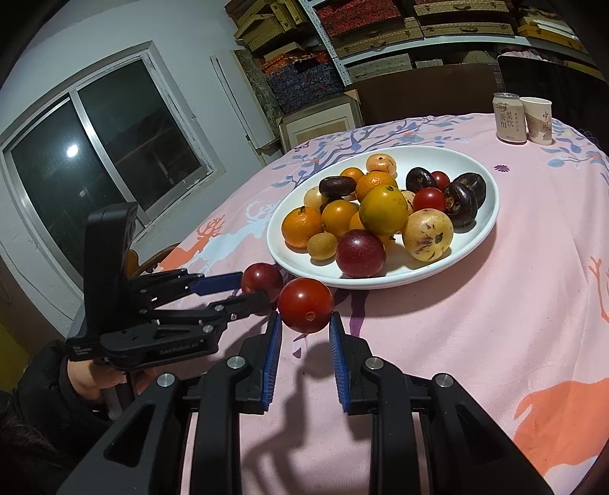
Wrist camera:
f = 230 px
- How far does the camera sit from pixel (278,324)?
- I'd estimate 10.9 centimetres.
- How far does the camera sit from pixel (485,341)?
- I'd estimate 10.9 centimetres.
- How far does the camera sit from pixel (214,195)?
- I'd estimate 137.0 centimetres.
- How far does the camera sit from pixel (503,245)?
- I'd estimate 15.1 centimetres.
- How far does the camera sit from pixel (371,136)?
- I'd estimate 51.1 centimetres.
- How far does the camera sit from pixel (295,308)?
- I'd estimate 11.2 centimetres.
